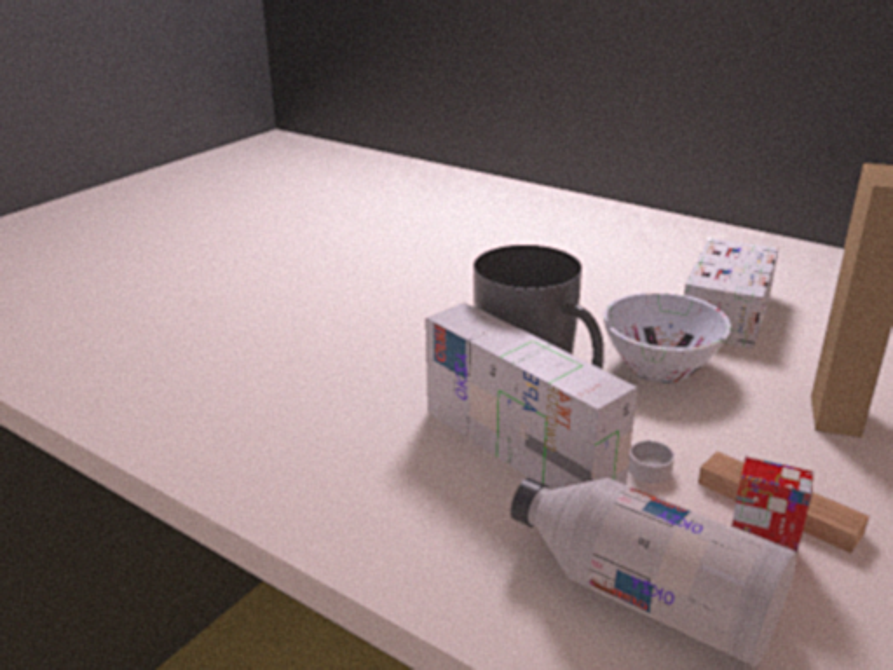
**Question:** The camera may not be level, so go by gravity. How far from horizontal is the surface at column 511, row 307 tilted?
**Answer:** approx. 89°

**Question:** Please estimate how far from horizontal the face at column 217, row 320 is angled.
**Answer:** approx. 0°

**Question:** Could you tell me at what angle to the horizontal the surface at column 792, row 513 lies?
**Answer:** approx. 90°

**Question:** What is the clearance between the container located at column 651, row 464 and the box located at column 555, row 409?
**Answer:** approx. 18mm

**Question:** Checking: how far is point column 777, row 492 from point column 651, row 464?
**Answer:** approx. 127mm

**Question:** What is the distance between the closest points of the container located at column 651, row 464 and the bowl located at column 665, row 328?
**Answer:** approx. 92mm

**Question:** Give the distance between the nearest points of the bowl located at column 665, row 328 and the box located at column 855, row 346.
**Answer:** approx. 75mm

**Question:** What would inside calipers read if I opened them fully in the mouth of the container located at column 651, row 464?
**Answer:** approx. 31mm

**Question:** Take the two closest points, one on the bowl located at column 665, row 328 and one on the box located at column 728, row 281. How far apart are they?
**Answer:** approx. 12mm

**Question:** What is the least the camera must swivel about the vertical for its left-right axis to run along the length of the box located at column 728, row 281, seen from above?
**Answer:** approx. 65°

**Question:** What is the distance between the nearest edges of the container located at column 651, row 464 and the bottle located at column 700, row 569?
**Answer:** approx. 73mm

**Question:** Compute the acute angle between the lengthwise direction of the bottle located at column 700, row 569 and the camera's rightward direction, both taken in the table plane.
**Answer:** approx. 36°

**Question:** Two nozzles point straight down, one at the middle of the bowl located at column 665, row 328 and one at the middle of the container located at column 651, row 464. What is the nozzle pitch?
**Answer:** approx. 159mm

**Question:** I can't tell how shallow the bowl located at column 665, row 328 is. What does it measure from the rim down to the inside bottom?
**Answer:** approx. 45mm

